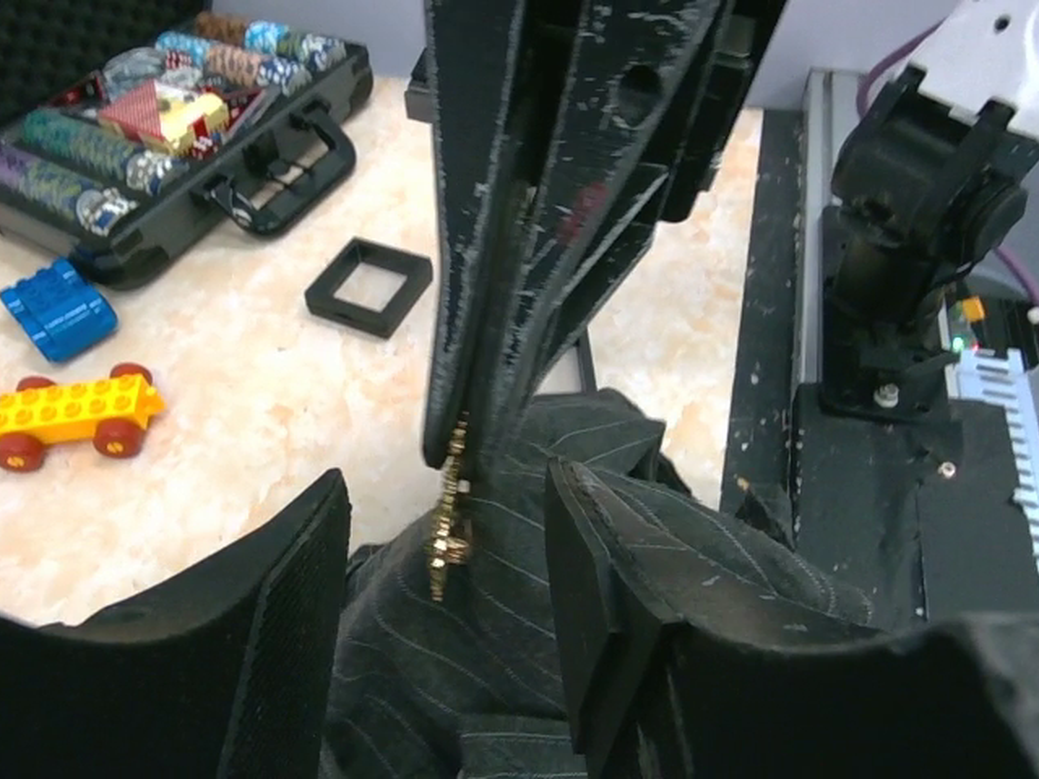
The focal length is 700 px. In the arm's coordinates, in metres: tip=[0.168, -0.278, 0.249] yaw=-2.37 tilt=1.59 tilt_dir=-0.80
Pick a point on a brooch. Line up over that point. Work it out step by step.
Brooch: at (445, 516)
Spot straight below the gripper: (454, 480)
Gap right in the picture ≈ -0.003 m
Gap up in the picture ≈ -0.004 m
Picture right, in the arm's axes = (cos(yaw), sin(yaw)) = (cos(-2.37), sin(-2.37)) = (-0.717, -0.697)
Picture up, in the arm's axes = (-sin(yaw), cos(yaw)) = (0.697, -0.717)
Move = gap right × picture right + gap up × picture up = -0.003 × (-0.717, -0.697) + (-0.004) × (0.697, -0.717) = (-0.001, 0.005) m
Goal = tip + move = (0.168, -0.278) + (-0.001, 0.005) = (0.167, -0.273) m
Distance to move = √((-0.001)² + 0.005²) = 0.005 m
Lined up already (within 0.02 m)? 0.005 < 0.02, so yes
